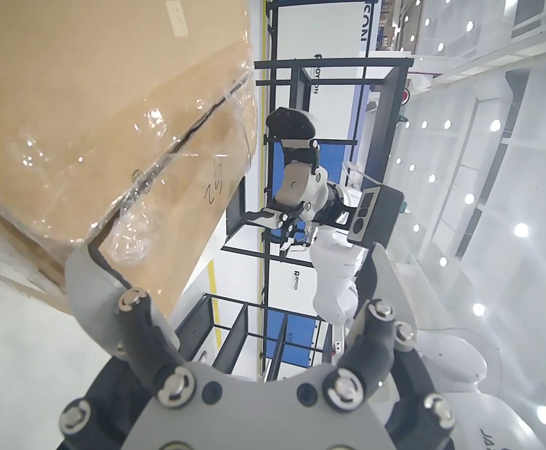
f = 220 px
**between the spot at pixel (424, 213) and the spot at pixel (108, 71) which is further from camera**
the spot at pixel (424, 213)

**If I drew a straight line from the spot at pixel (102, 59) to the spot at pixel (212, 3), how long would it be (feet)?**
0.4 ft

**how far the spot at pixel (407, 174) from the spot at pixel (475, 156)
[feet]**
4.4 ft

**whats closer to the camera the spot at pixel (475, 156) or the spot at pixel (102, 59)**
the spot at pixel (102, 59)

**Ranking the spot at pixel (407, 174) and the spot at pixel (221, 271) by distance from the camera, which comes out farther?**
the spot at pixel (407, 174)

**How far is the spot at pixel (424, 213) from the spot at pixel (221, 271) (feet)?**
15.9 ft

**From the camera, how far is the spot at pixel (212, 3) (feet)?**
0.5 ft

